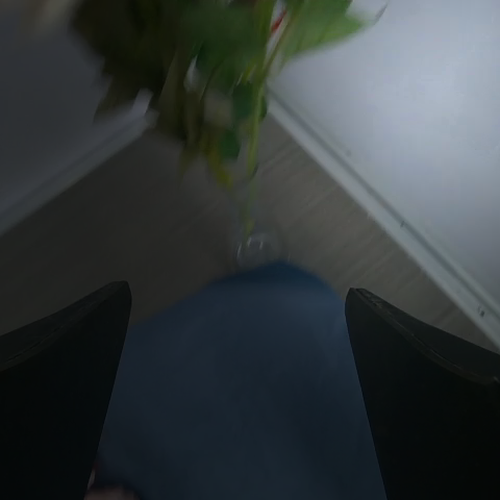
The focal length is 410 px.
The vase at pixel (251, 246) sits 32.1 cm from the gripper's fingertips.
